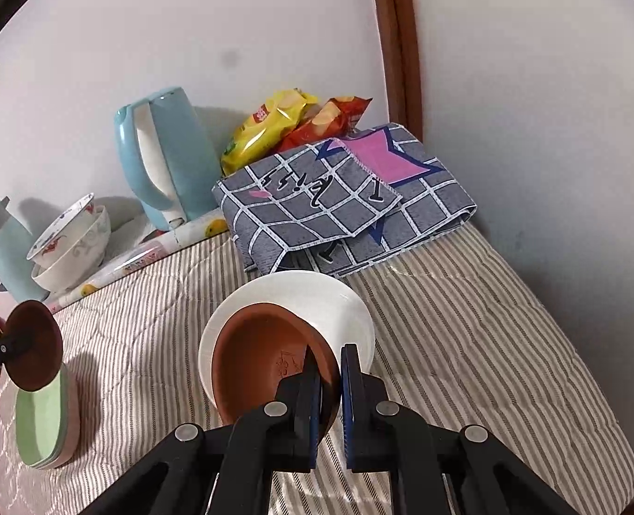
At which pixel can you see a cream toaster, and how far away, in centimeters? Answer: Not in frame.
